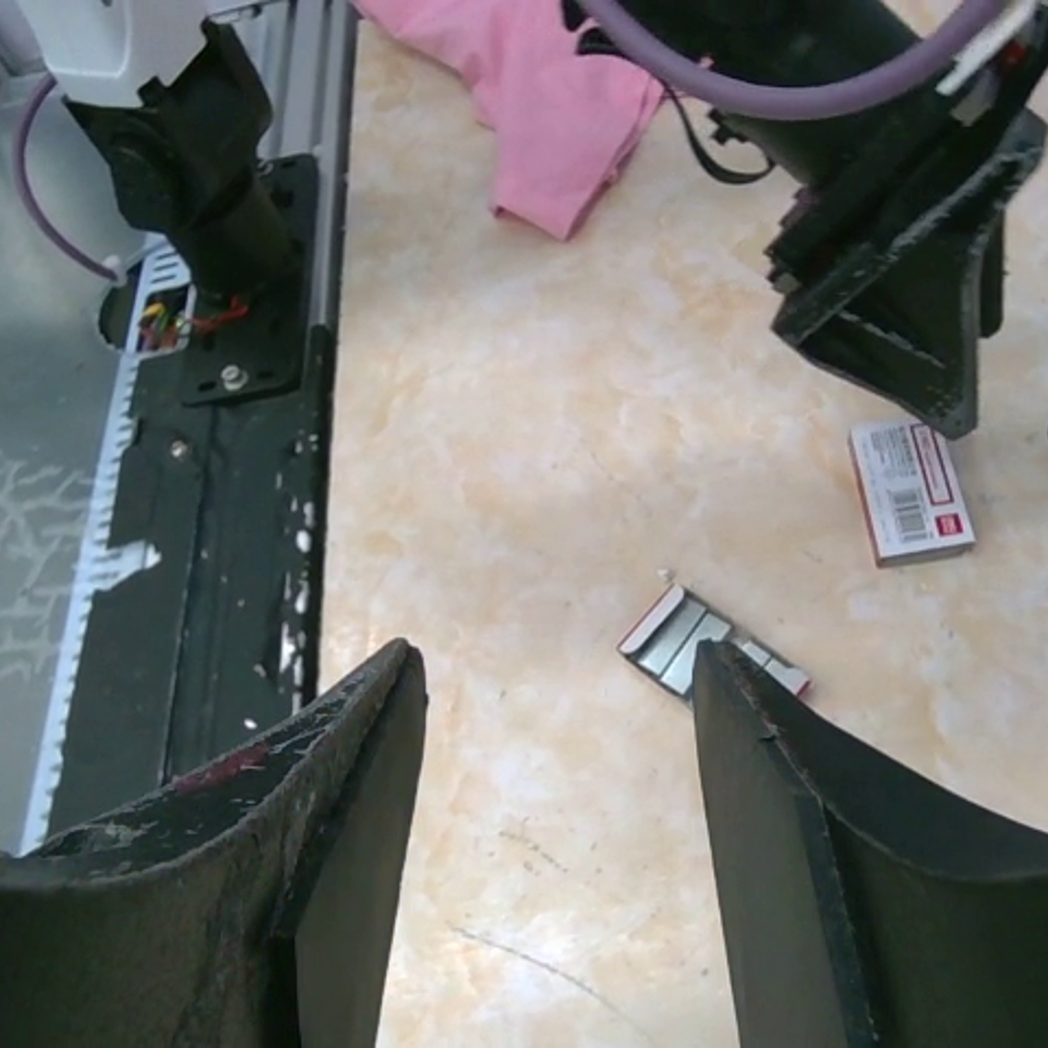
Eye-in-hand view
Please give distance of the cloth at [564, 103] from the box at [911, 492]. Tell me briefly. About 12.9 inches.
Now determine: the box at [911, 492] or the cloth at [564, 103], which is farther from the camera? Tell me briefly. The cloth.
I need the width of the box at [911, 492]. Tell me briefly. It's about 1.7 inches across.
